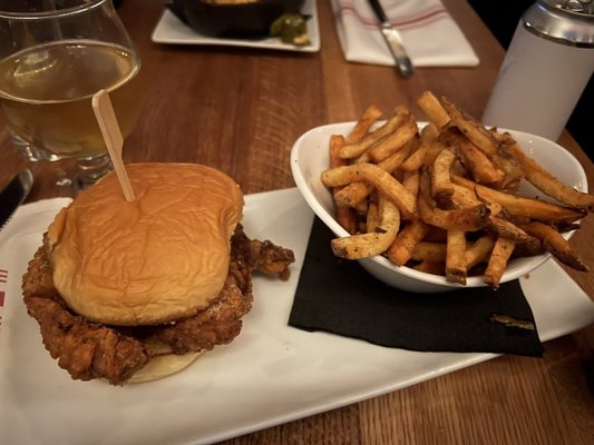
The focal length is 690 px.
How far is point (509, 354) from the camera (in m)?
0.37
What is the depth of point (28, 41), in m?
0.41
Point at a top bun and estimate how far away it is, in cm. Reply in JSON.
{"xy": [146, 244], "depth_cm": 34.1}
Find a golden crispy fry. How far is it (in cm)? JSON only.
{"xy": [522, 204], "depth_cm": 36.6}
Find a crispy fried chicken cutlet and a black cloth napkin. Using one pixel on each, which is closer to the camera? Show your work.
Crispy fried chicken cutlet: at (125, 297), depth ≈ 33.0 cm
Black cloth napkin: at (407, 312), depth ≈ 38.8 cm
Compare the depths: 33.0 < 38.8
Answer: crispy fried chicken cutlet
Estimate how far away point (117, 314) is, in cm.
33.4
